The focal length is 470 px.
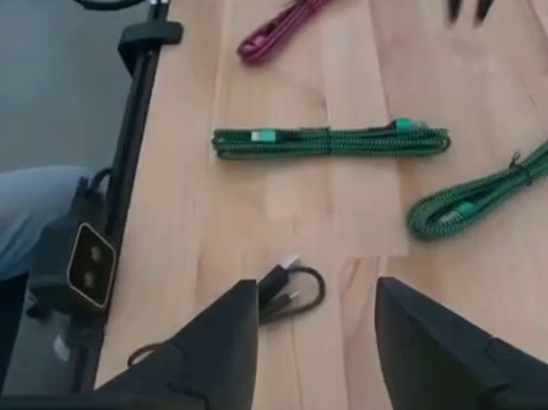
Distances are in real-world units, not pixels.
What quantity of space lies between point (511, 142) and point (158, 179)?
0.852ft

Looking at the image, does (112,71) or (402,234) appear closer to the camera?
(402,234)

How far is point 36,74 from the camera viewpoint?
6.060ft

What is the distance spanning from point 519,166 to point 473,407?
28.6 cm

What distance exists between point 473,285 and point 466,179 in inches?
3.08

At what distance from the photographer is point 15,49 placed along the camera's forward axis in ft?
6.434

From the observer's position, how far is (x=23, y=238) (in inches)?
28.28

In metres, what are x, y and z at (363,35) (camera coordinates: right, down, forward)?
(0.079, -0.149, 0.418)

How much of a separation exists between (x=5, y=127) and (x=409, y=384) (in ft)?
6.308

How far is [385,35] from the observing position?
41.4 cm

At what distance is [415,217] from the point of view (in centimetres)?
30.4

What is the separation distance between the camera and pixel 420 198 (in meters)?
0.319

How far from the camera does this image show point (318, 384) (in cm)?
26.2

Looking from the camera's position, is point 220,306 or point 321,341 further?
point 321,341

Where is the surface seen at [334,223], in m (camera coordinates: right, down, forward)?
(0.041, 0.012, 0.318)

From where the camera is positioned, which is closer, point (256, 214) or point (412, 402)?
point (412, 402)

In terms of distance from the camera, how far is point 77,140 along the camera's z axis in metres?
1.609
